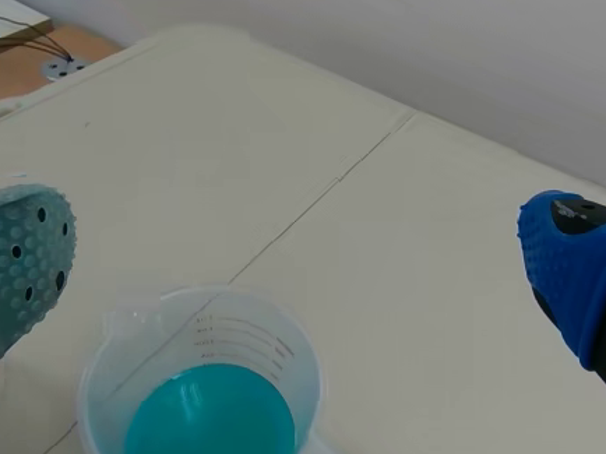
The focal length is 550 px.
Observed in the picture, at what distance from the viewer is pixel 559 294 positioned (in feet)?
0.324

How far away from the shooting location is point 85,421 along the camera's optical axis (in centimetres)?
21.2

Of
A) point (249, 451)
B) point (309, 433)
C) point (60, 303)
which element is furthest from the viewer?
point (60, 303)

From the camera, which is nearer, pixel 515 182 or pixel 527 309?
pixel 527 309

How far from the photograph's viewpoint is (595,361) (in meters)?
0.093

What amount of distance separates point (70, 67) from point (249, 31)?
345 mm

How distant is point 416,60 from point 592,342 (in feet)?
1.865

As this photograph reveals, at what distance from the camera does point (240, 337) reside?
10.52 inches

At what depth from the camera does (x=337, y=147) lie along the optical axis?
46.0 cm

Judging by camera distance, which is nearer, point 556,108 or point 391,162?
point 391,162

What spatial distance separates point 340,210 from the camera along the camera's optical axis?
16.15 inches

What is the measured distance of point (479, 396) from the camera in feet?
1.026

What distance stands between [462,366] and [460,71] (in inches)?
14.77

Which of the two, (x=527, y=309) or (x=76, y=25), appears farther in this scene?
(x=76, y=25)

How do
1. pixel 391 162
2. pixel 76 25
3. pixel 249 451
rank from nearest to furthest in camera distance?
pixel 249 451, pixel 391 162, pixel 76 25

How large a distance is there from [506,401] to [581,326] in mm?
241

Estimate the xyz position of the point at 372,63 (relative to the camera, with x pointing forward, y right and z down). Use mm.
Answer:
(654, 84, -200)

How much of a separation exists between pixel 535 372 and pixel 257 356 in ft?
0.561

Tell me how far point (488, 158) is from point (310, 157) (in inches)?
6.01

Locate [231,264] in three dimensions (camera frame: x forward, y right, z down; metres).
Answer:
(0.372, -0.047, 0.025)

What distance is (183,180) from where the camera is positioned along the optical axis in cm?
42.5

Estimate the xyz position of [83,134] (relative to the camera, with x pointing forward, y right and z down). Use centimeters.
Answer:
(45.3, -17.8, -7.5)

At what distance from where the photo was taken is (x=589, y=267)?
89 mm
